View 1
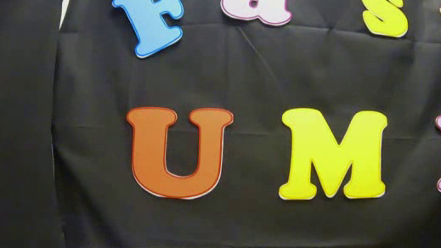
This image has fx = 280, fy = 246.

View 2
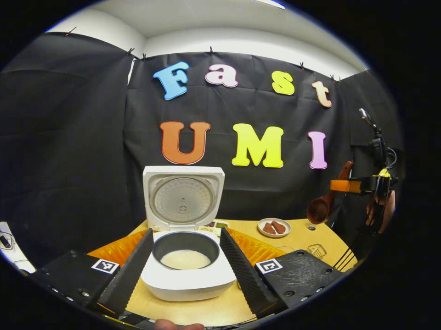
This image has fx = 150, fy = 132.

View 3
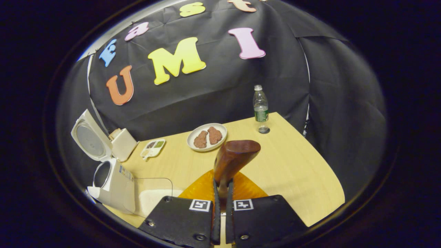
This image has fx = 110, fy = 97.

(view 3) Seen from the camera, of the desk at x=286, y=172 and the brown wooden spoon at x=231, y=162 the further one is the desk.
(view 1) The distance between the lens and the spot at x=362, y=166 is 71.9 cm.
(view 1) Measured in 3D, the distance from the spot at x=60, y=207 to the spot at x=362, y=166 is 94.8 cm.
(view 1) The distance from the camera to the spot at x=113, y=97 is 78.5 cm.
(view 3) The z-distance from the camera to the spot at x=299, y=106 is 69.9 cm.
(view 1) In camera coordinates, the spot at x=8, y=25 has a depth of 56.2 cm.
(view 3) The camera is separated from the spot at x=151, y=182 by 33.0 cm.
